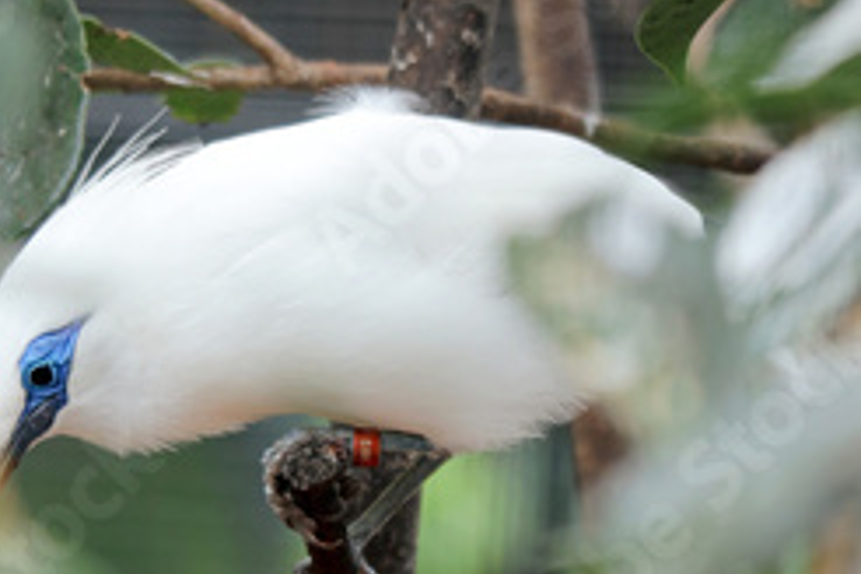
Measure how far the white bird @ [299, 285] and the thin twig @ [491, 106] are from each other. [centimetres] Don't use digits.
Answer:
fifteen centimetres
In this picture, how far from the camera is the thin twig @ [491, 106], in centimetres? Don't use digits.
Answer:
ninety-seven centimetres
